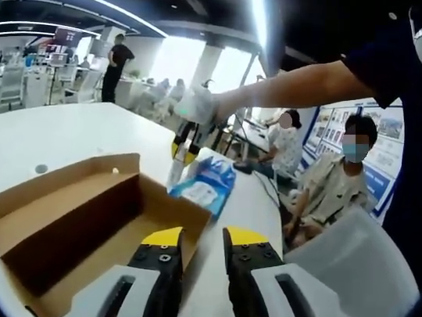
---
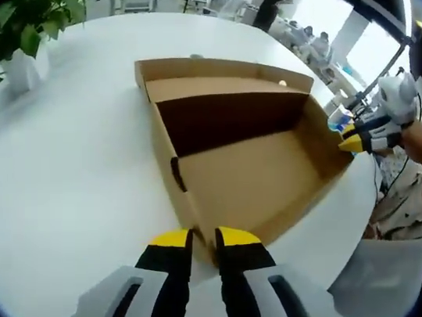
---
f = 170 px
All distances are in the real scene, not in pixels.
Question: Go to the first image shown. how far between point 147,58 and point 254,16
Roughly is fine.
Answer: roughly 367cm

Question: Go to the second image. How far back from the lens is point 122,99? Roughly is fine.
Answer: 25cm from the camera.

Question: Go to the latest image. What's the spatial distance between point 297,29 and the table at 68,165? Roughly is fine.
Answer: Just about 468cm.

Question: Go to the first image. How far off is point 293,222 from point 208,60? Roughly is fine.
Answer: Looks like 480cm.

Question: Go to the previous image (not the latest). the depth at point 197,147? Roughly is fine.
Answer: About 39cm from the camera.

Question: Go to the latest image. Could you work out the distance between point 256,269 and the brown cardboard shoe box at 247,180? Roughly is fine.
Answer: The distance is about 16cm.

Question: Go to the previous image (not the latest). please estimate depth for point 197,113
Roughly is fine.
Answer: Estimated at 32cm.

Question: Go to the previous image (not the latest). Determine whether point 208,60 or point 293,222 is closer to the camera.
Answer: Point 293,222 is closest.

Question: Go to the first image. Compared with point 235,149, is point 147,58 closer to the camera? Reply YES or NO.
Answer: NO

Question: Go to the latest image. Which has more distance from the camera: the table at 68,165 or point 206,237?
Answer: The table at 68,165 sits farther back.

